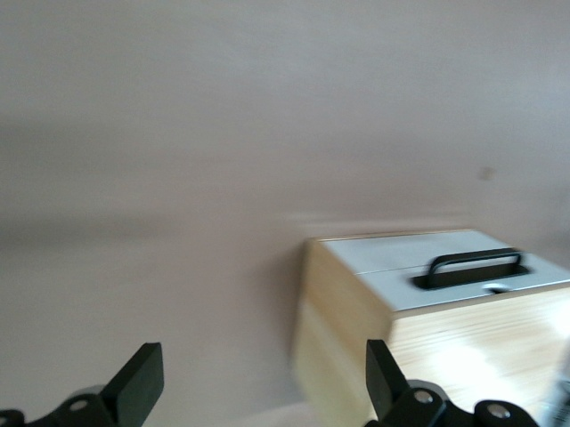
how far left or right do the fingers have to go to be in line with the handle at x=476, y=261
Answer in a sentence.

For the fingers to line up with the handle at x=476, y=261, the hand should shift 24.3 centimeters right.

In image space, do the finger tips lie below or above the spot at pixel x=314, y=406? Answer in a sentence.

The finger tips appear above the spot at pixel x=314, y=406 in the photo.

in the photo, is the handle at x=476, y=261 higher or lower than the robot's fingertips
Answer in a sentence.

In the photo, the handle at x=476, y=261 appears higher than the robot's fingertips.

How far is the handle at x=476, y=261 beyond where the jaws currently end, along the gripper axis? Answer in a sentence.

The axial distance from the jaws to the handle at x=476, y=261 is 26.1 centimeters.

